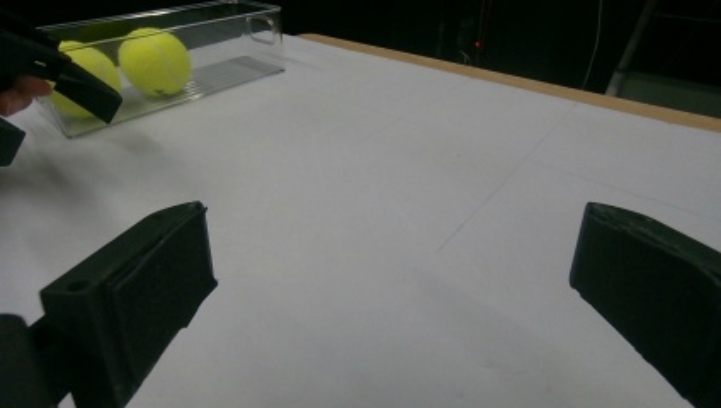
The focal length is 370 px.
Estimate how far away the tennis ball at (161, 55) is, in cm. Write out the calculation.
True size ≈ 6.0 cm
Opposite edges: (133, 84), (177, 39)
Size in pixels = √((177 − 133)² + (84 − 39)²) = 63 px
Depth = focal length × true size ÷ size in pixels = 370 × 6.0 ÷ 63 = 35.2 cm
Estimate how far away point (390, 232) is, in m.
0.224
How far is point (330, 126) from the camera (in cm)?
34.0
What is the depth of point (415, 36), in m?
1.376
